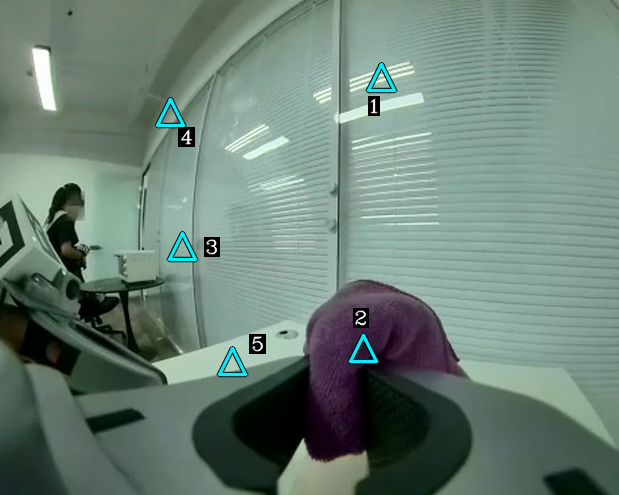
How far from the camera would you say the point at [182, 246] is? 142.0 cm
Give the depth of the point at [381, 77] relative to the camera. 49.7 cm
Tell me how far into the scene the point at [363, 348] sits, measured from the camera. 8.5 cm
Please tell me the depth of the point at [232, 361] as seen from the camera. 41.9 cm
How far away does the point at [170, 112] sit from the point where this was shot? 201.3 cm
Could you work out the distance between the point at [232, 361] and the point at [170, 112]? 294.3 cm
